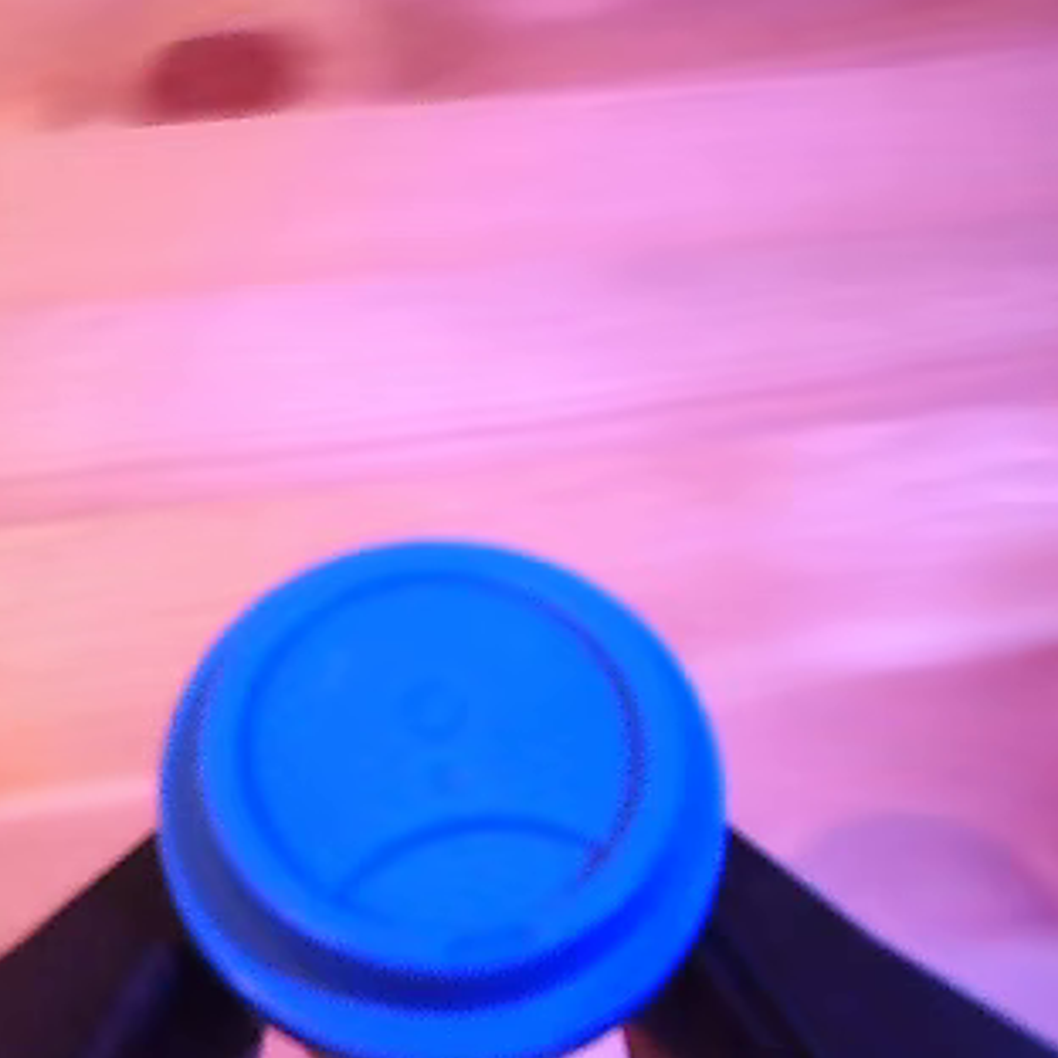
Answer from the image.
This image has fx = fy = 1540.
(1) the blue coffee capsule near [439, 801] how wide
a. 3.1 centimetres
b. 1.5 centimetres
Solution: a
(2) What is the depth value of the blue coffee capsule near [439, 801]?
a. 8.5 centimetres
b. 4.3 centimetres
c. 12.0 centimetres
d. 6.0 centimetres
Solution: a
